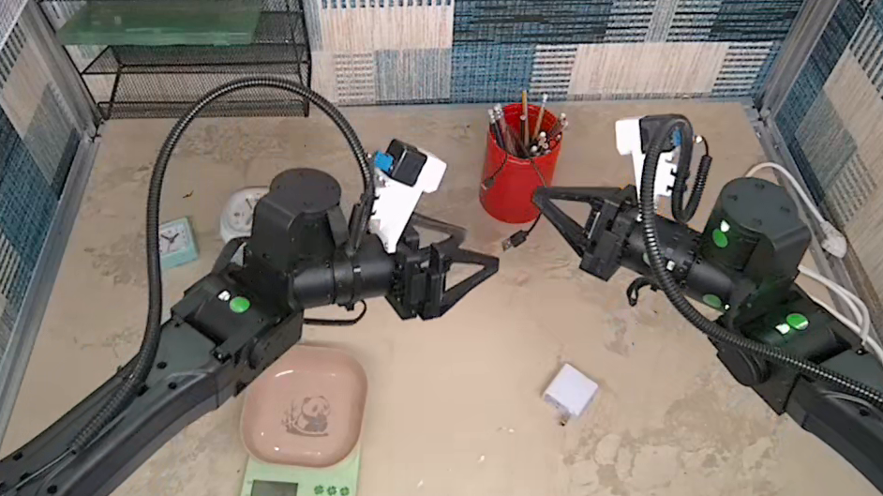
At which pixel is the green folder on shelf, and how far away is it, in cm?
(94, 22), 101.5 cm
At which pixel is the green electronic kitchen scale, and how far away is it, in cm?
(332, 490), 81.7 cm
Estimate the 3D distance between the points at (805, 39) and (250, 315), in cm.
103.0
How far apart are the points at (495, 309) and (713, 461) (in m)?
0.321
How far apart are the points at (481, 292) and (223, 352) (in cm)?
54.8
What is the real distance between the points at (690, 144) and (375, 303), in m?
0.307
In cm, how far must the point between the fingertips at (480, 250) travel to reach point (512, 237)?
4.4
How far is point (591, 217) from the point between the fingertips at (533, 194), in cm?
6.4
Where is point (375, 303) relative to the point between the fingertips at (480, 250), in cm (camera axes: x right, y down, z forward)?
-10.0, 4.4, -4.0
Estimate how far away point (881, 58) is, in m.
0.985
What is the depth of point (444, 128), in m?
1.213
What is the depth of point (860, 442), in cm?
50.0
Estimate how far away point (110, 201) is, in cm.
112.1
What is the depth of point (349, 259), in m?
0.603
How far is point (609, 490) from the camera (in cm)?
83.8
